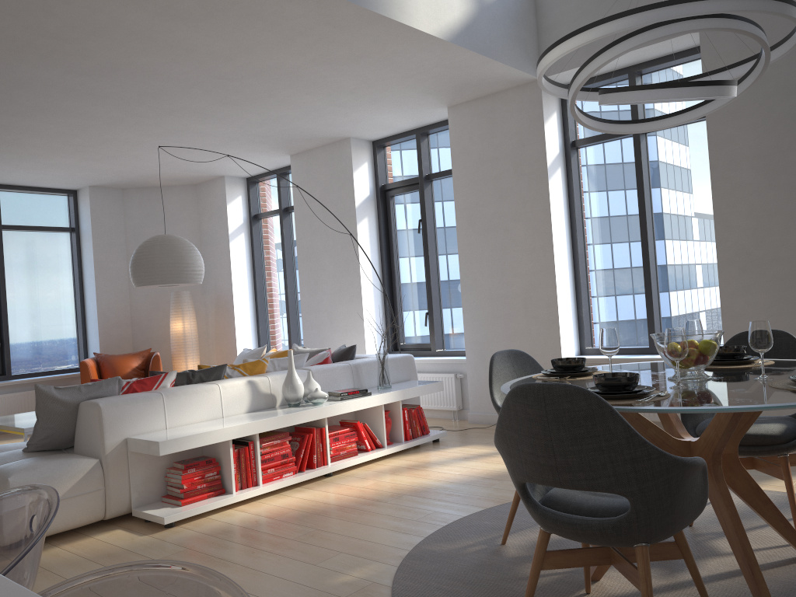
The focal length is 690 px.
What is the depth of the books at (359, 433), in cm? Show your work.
Opposite edges: (346, 420), (370, 451)
Actual span ≈ 29.4 cm
Span in pixels = √((370 − 346)² + (451 − 420)²) = 39 px
Distance = focal length × actual span / span in pixels = 690 × 29.4 / 39 = 520.2 cm
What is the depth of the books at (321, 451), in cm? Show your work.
Opposite edges: (320, 427), (322, 465)
Actual span ≈ 26.9 cm
Span in pixels = √((322 − 320)² + (465 − 427)²) = 38 px
Distance = focal length × actual span / span in pixels = 690 × 26.9 / 38 = 488.4 cm
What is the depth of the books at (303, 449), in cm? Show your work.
Opposite edges: (312, 430), (298, 472)
Actual span ≈ 30.2 cm
Span in pixels = √((312 − 298)² + (472 − 430)²) = 44 px
Distance = focal length × actual span / span in pixels = 690 × 30.2 / 44 = 473.6 cm
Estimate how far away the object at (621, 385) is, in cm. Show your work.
Opposite edges: (589, 387), (654, 389)
Actual span ≈ 23.1 cm
Span in pixels = √((654 − 589)² + (389 − 387)²) = 65 px
Distance = focal length × actual span / span in pixels = 690 × 23.1 / 65 = 245.2 cm
